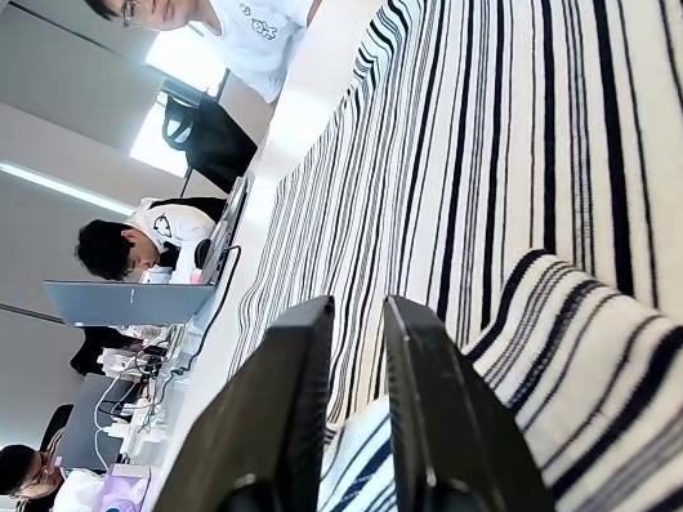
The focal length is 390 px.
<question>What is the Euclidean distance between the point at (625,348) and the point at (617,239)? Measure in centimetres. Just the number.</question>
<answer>2.9</answer>
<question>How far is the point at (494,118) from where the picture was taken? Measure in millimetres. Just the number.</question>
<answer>162</answer>
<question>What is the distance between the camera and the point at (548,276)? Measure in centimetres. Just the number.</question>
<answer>10.8</answer>
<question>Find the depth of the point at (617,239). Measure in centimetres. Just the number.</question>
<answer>9.4</answer>
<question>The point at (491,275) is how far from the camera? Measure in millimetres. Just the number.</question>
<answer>128</answer>
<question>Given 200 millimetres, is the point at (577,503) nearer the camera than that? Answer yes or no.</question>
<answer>Yes.</answer>
